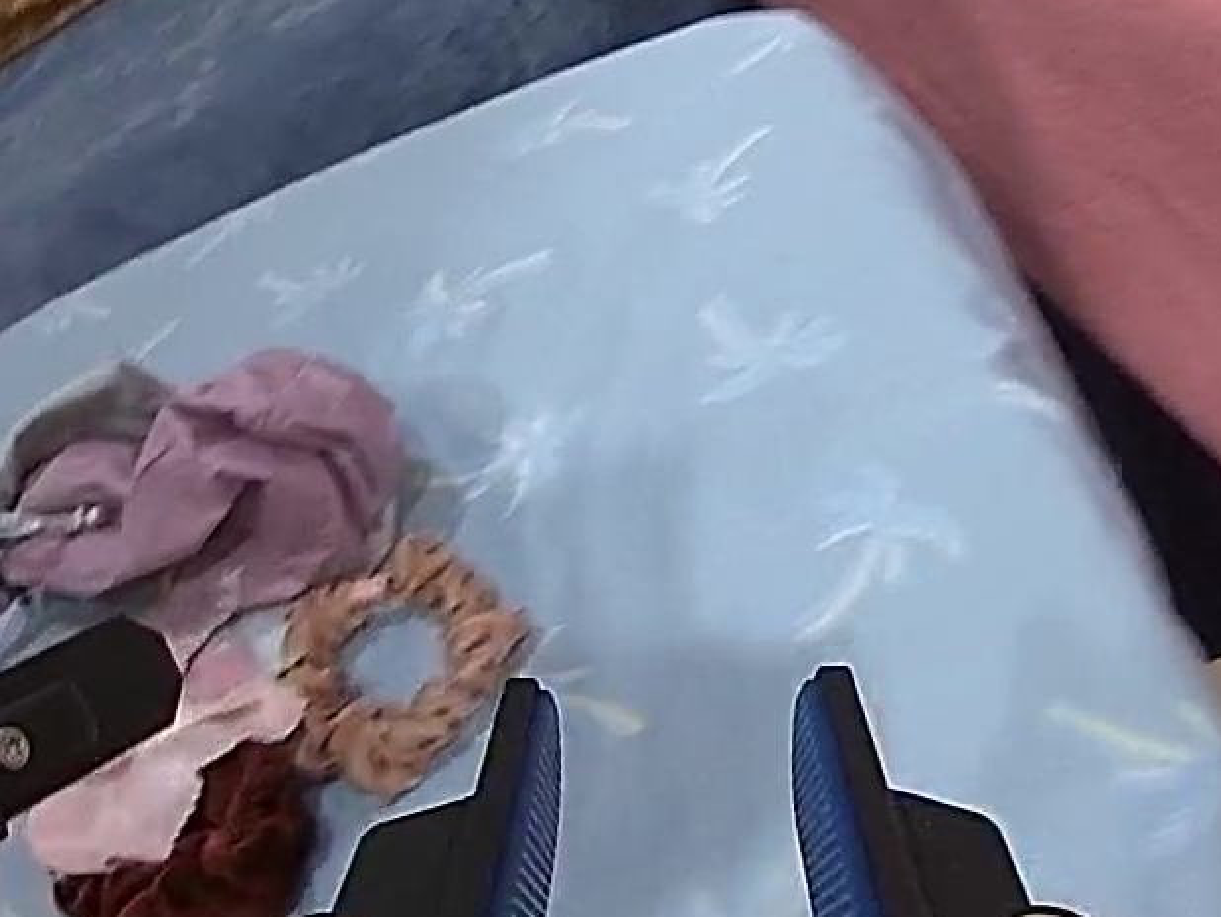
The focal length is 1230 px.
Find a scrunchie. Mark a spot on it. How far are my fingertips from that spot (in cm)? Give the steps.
Where the fingertips would meet: at (683, 765), depth ≈ 12.9 cm
Scrunchie: at (372, 742), depth ≈ 29.3 cm
Ahead = object depth - fingertip depth = 29.3 - 12.9 = 16.4 cm
Right of the fingertips ≈ -7.6 cm
Down from the fingertips ≈ 4.2 cm
Total distance = √(ahead² + right² + down²) = √(16.4² + (-7.6)² + 4.2²) = 18.6 cm
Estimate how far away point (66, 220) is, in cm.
66.4
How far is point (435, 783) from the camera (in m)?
0.293
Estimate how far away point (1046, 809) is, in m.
0.238
